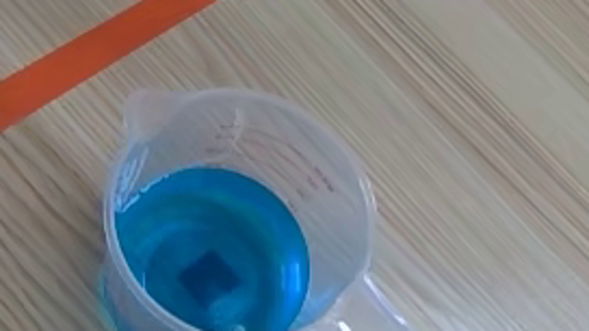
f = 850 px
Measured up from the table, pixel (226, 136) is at 6 cm.
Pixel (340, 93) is 0 cm above the table.
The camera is 35 cm above the table.
